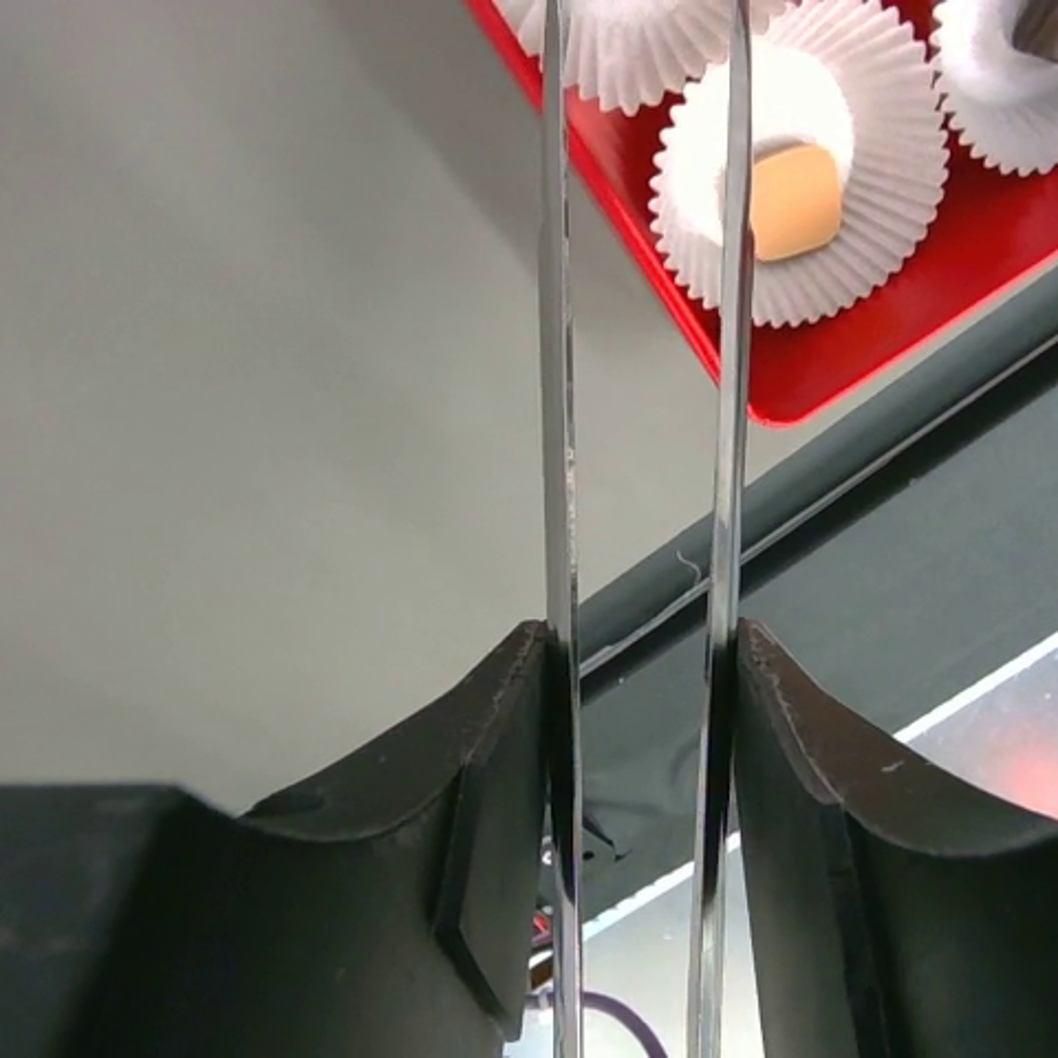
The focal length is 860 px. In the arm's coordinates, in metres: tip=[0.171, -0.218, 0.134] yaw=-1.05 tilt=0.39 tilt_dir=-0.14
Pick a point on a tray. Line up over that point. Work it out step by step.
Tray: pixel (1003, 230)
Spot straight below the gripper: (545, 384)
Gap right in the picture: about 0.111 m
Gap up in the picture: about 0.045 m
Picture right, in the arm's axes = (cos(yaw), sin(yaw)) = (cos(-1.05), sin(-1.05)) = (0.498, -0.867)
Picture up, in the arm's axes = (-sin(yaw), cos(yaw)) = (0.867, 0.498)
Move = gap right * picture right + gap up * picture up = 0.111 * (0.498, -0.867) + 0.045 * (0.867, 0.498) = (0.094, -0.074) m
New position = tip + move = (0.171, -0.218) + (0.094, -0.074) = (0.265, -0.292) m
Length of the move = sqrt(0.094^2 + (-0.074)^2) = 0.120 m
Lined up already (within 0.02 m)? 0.120 >= 0.02, so no
